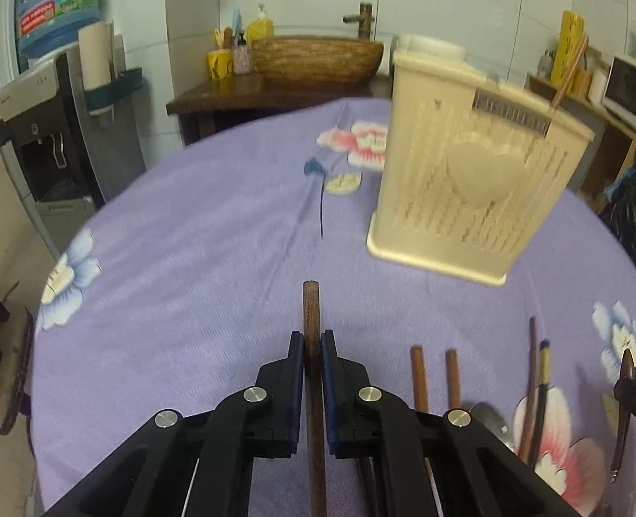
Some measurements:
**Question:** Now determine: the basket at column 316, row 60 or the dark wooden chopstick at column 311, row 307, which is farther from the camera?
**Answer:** basket

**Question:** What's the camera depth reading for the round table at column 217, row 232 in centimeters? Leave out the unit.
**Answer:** 24.3

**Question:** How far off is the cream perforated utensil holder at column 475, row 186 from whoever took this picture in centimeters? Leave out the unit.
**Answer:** 16.5

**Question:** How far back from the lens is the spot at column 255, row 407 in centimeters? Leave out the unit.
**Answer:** 7.2

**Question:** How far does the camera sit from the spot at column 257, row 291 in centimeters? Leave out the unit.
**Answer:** 20.3

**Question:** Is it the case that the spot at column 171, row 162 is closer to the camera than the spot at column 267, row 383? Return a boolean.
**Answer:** false

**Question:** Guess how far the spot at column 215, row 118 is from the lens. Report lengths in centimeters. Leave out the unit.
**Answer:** 68.0

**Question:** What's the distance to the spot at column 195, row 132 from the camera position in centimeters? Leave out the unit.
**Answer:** 76.8

